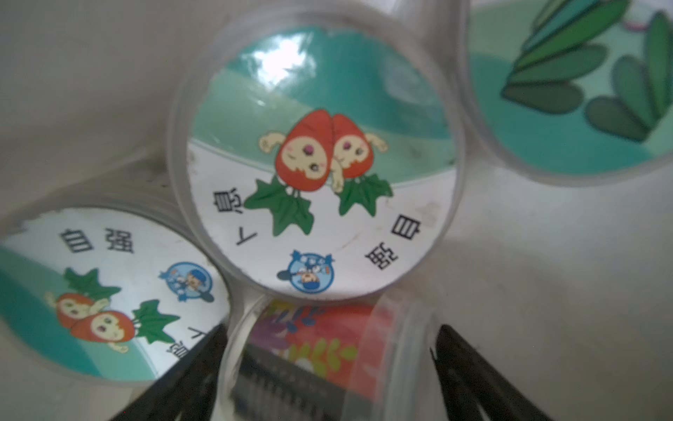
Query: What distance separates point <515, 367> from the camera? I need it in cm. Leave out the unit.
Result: 11.0
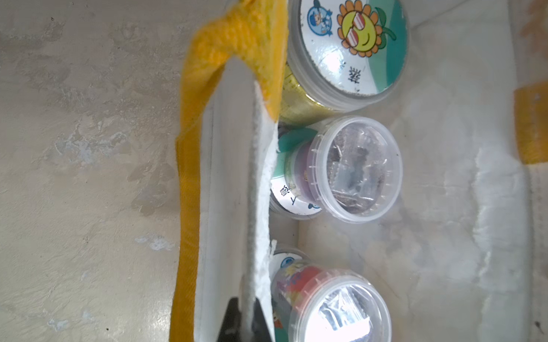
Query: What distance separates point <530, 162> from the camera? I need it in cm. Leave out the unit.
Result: 14.7
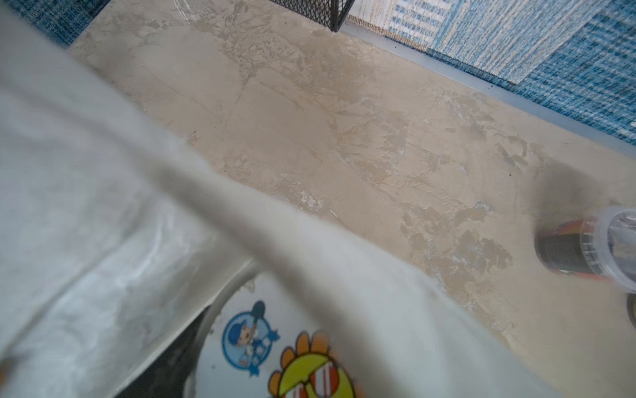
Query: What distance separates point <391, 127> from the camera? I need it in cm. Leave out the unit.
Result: 29.2
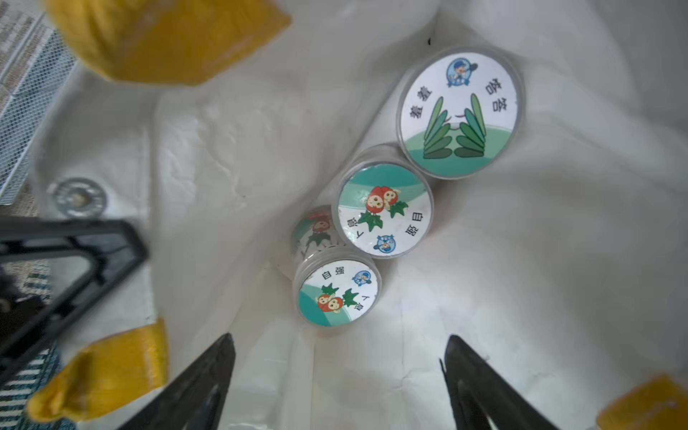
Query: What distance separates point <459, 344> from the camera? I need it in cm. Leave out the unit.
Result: 8.5
